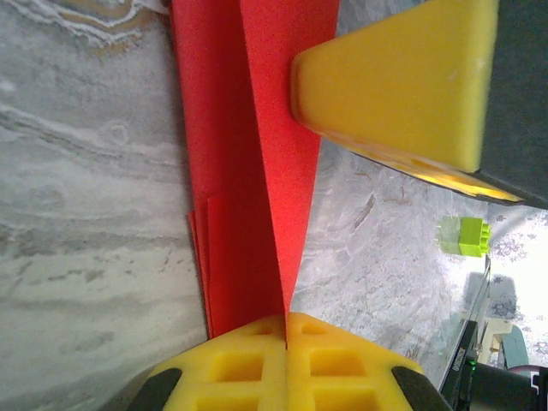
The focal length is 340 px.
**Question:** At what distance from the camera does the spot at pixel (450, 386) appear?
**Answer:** Approximately 32.7 centimeters

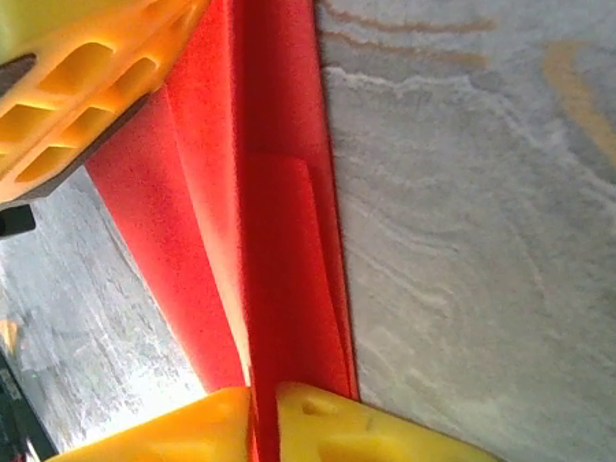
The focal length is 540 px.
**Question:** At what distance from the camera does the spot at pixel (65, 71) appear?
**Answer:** Approximately 7.6 centimeters

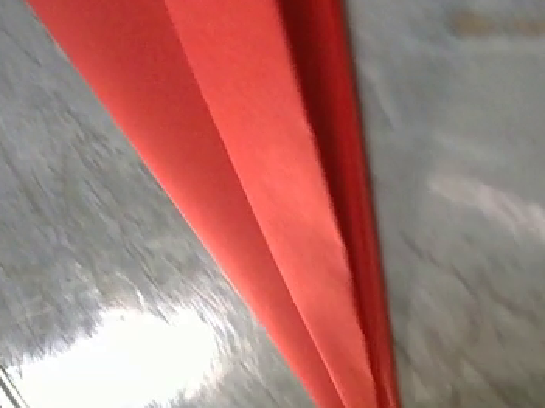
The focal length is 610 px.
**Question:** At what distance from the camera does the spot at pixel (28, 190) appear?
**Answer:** Approximately 17.7 centimeters

